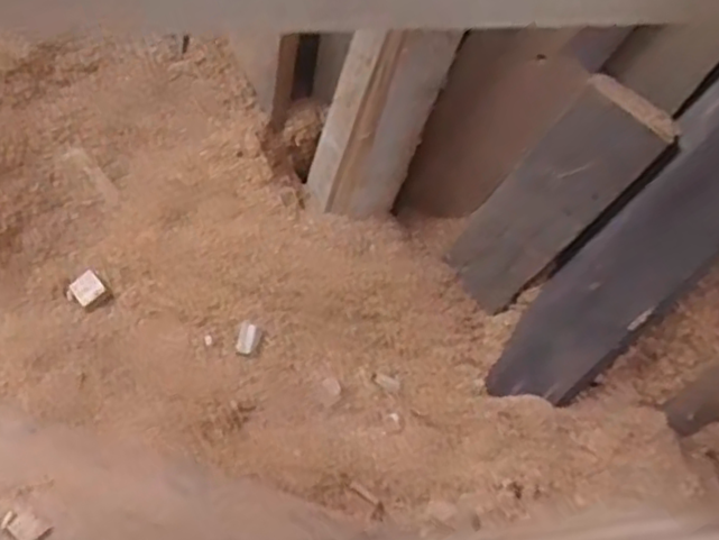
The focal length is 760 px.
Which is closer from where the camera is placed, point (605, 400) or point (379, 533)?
point (379, 533)

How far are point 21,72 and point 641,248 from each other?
3.035ft

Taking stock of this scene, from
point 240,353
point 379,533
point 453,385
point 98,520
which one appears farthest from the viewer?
point 453,385

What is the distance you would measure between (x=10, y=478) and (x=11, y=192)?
535 mm

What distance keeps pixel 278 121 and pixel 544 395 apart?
1.928 ft

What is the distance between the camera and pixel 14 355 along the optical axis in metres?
0.982

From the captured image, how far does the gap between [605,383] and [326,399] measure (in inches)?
18.08

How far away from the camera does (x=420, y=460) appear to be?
3.705 feet

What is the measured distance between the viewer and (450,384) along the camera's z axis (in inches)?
46.88

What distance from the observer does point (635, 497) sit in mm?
1279

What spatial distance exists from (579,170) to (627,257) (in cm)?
13.6

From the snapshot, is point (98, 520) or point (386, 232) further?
point (386, 232)

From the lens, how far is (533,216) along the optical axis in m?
1.068

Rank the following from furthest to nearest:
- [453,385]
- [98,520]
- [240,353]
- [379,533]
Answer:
[453,385] → [240,353] → [379,533] → [98,520]

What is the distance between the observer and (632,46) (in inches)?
37.40

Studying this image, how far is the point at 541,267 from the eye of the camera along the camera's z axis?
1107 mm

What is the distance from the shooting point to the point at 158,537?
28.09 inches

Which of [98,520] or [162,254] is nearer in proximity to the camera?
[98,520]

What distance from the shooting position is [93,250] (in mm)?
1128

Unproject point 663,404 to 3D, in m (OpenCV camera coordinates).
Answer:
(0.475, 0.212, 1.258)

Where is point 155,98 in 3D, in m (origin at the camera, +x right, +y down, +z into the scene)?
(-0.314, -0.265, 1.139)

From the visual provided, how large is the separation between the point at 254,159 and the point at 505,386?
516 mm

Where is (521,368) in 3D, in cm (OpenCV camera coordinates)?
(24.2, 14.9, 118.3)
